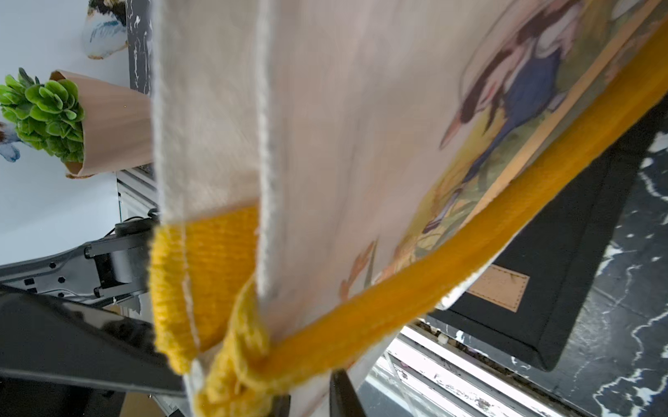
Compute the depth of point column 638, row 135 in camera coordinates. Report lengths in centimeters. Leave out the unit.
18.8

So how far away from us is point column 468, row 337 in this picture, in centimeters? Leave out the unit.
25.9

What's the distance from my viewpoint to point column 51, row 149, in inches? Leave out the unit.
13.5

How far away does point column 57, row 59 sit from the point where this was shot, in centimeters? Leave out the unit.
45.4

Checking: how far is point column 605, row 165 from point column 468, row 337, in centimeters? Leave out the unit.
15.8

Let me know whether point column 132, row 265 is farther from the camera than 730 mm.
no

